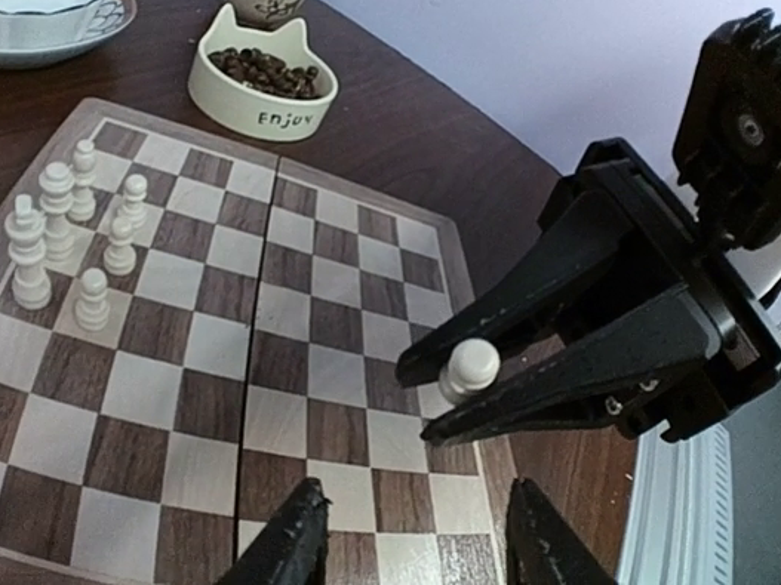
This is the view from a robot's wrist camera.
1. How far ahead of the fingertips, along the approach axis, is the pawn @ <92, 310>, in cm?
Approx. 8.4 centimeters.
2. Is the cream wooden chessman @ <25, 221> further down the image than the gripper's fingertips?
No.
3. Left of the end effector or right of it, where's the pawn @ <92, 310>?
Left.
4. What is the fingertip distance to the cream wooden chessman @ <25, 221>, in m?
About 0.161 meters from the cream wooden chessman @ <25, 221>.
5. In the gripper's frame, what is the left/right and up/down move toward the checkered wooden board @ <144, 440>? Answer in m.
The in-plane displacement from the gripper axis to the checkered wooden board @ <144, 440> amounts to 0.105 meters to the left and 0.049 meters down.
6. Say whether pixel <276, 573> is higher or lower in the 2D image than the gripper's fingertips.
In the 2D image, pixel <276, 573> appears lower than the gripper's fingertips.
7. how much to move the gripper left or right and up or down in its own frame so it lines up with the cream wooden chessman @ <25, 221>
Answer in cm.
Aligning the claw with the cream wooden chessman @ <25, 221> in the gripper's own frame takes 14.1 centimeters to the left and 3.6 centimeters up.
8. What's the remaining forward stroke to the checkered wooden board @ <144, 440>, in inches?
Around 2.1 inches to go.
